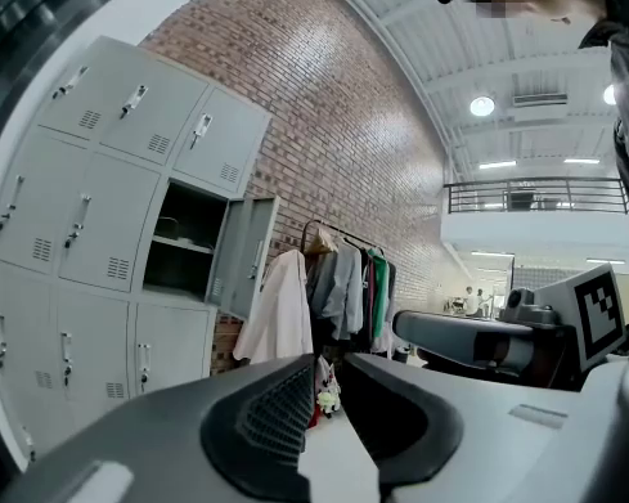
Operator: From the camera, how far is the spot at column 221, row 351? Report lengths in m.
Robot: 1.14m.
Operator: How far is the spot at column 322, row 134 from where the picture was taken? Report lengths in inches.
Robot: 64in.
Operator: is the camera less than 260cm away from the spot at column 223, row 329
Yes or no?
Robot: Yes.
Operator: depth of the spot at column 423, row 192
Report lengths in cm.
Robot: 332cm.
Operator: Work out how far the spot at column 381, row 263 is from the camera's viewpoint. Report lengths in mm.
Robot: 1609mm.
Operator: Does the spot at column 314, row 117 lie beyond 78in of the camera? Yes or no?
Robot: No.
